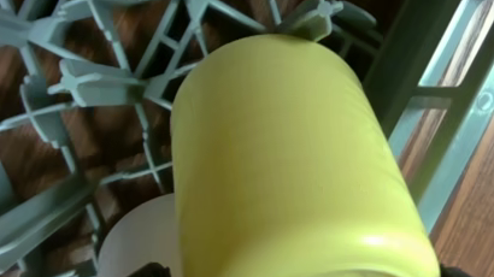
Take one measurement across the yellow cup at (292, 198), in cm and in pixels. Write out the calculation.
Real span: about 5.6 cm
Edges: (177, 210), (405, 187)
Span in pixels = sqrt((405 - 177)^2 + (210 - 187)^2) = 229 px
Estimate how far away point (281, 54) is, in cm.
11.5
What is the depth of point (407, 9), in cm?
20.4
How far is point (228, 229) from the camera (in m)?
0.082
